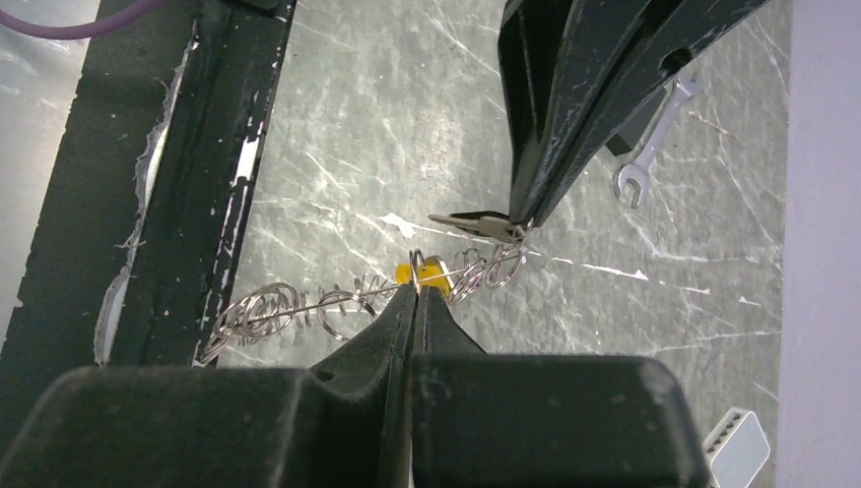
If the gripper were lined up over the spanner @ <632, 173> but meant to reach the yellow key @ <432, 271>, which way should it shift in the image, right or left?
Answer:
left
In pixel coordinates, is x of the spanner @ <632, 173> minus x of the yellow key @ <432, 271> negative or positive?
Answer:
positive
